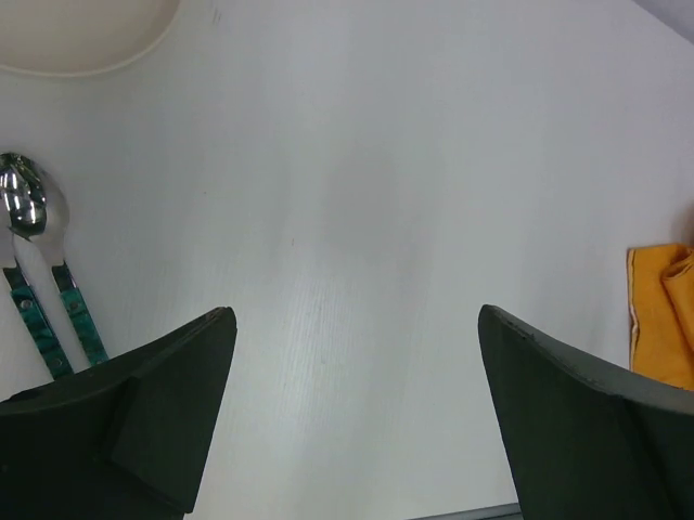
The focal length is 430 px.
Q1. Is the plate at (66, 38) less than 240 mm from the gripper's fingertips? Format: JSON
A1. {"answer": false}

